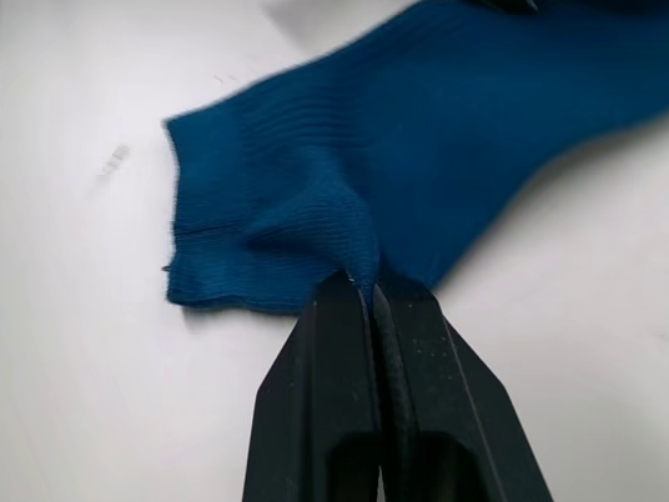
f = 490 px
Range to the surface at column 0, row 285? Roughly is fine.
Approximately 0.12 meters
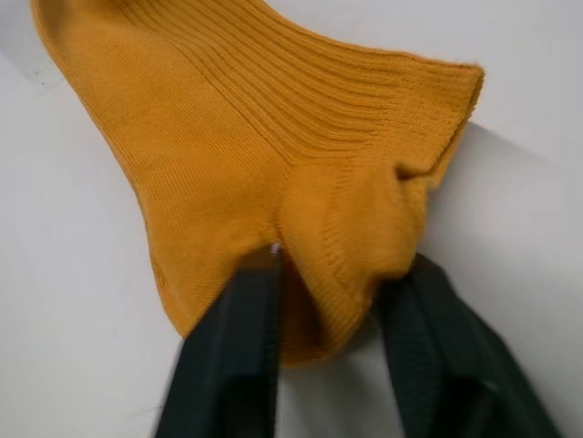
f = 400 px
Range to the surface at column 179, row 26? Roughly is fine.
Approximately 0.16 meters
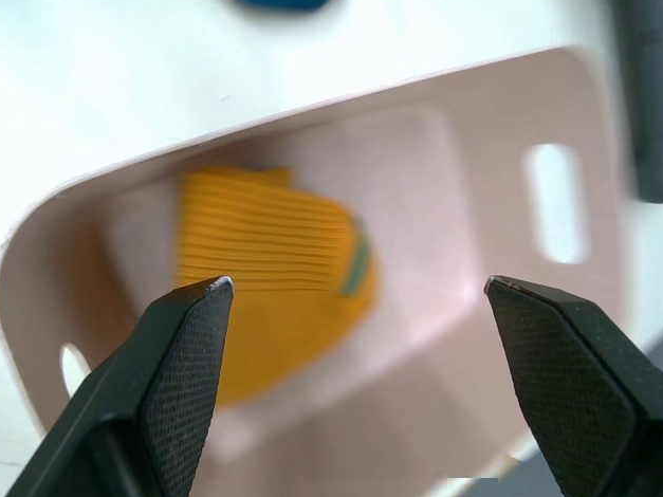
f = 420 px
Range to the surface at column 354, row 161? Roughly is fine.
Approximately 0.23 meters
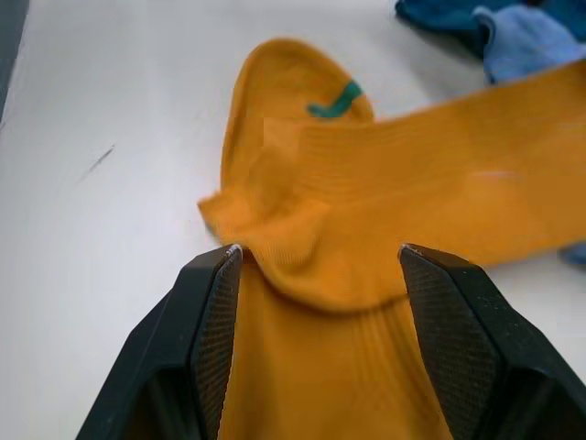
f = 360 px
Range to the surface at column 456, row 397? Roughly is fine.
Approximately 0.07 meters
